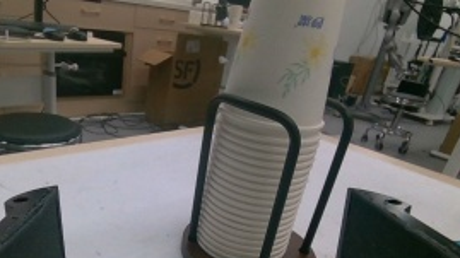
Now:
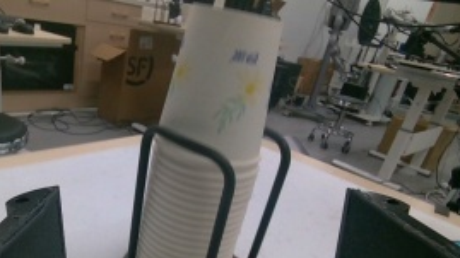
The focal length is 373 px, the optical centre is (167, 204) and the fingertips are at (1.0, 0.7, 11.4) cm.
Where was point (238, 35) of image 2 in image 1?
[304, 4]
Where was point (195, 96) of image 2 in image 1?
[260, 63]
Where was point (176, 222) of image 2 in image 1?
[240, 188]
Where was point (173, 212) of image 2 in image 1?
[237, 178]
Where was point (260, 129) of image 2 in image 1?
[324, 94]
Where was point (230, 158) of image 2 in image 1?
[295, 120]
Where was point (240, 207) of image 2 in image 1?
[303, 173]
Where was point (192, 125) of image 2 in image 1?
[257, 91]
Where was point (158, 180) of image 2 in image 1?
[222, 147]
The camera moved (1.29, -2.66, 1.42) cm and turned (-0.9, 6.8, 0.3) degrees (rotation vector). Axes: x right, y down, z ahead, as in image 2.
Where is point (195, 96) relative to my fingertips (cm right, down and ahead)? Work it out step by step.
In image 1: (260, 63)
Lens distortion: small
Without the rotation = (260, 63) rotated by (0.9, -6.8, -0.3) degrees = (214, 59)
Shift in y = 59 - 96 = -37 px
Pixels from centre = 59 - 204 = -145 px
Depth = (focal length * move down - pixels from centre * move ahead) / shift = (373 * (-2.66) - (-145) * 1.42) / (-37) = (-992.18 - (-205.9)) / (-37) = -786.28 / (-37) = 21.3 cm
Right of the camera = (x - centre x) * depth / focal length = (195 - 167) * 21.3 / 373 = 1.6 cm
Down from the camera = (y - centre y) * depth / focal length = (96 - 204) * 21.3 / 373 = -6.2 cm
Offset = (right, down, depth) - fingertips = (1.6, -6.2, 21.3) - (1.0, 0.7, 11.4) = (0.6, -6.9, 9.9) cm
Between the fingers? no
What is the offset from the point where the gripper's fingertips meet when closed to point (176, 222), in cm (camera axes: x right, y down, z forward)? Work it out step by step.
In image 1: (240, 188)
Lens distortion: small
Without the rotation = (240, 188) rotated by (0.9, -6.8, -0.3) degrees = (195, 182)
Shift in y = 182 - 222 = -40 px
Pixels from centre = 182 - 204 = -22 px
Depth = (focal length * move down - pixels from centre * move ahead) / shift = (373 * (-2.66) - (-22) * 1.42) / (-40) = (-992.18 - (-31.24)) / (-40) = -960.94 / (-40) = 24.0 cm
Right of the camera = (x - centre x) * depth / focal length = (176 - 167) * 24.0 / 373 = 0.6 cm
Down from the camera = (y - centre y) * depth / focal length = (222 - 204) * 24.0 / 373 = 1.2 cm
Offset = (right, down, depth) - fingertips = (0.6, 1.2, 24.0) - (1.0, 0.7, 11.4) = (-0.4, 0.5, 12.6) cm
Between the fingers? no
